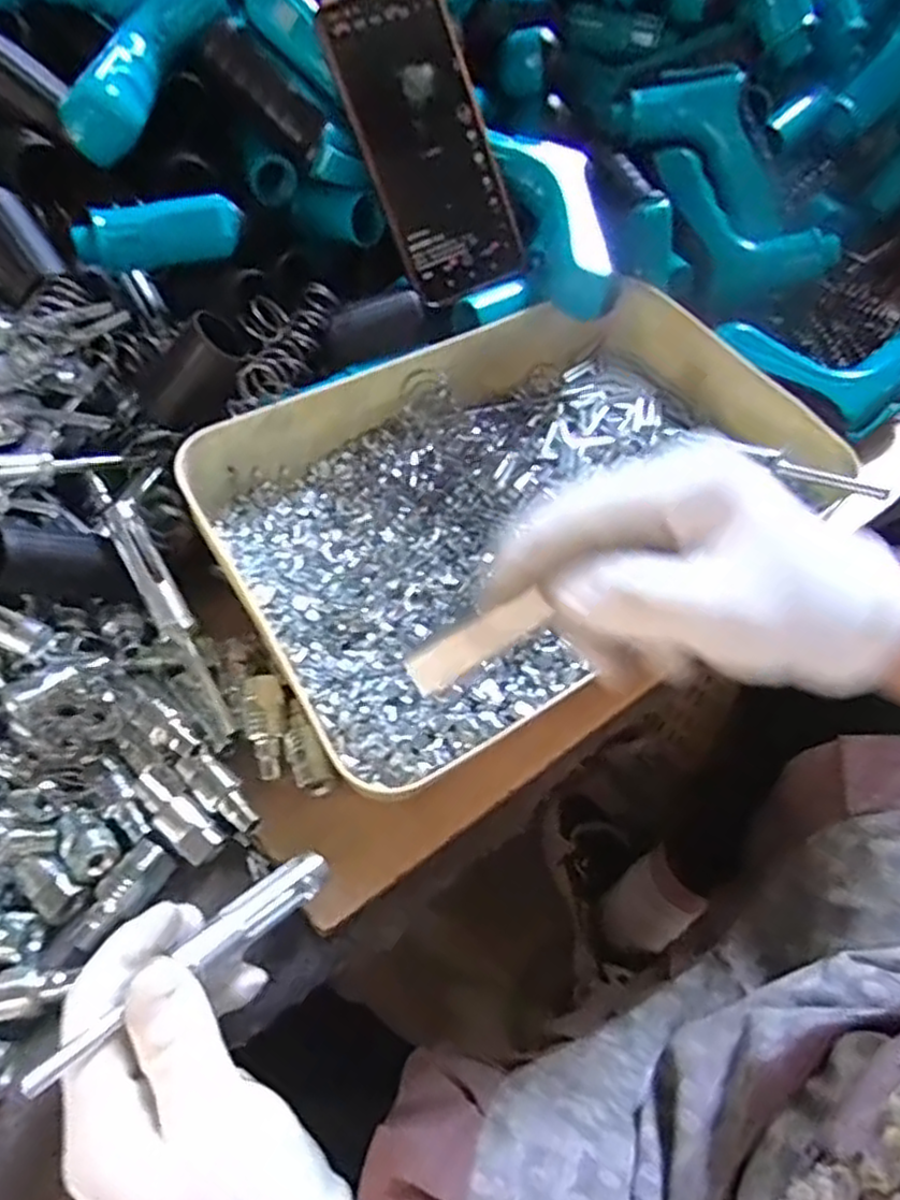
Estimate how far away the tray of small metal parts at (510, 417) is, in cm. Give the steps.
Edges: (311, 726), (832, 429)
True size ≈ 33.1 cm
Size in pixels = √((832 - 311)² + (726 - 429)²) = 600 px
Focal length ≈ 760 px
Distance = focal length × true size / size in pixels = 760 × 33.1 / 600 = 41.9 cm
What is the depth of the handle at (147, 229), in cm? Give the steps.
Edges: (73, 246), (243, 223)
True size ≈ 9.3 cm
Size in pixels = √((243 - 73)² + (246 - 223)²) = 172 px
Distance = focal length × true size / size in pixels = 760 × 9.3 / 172 = 41.1 cm
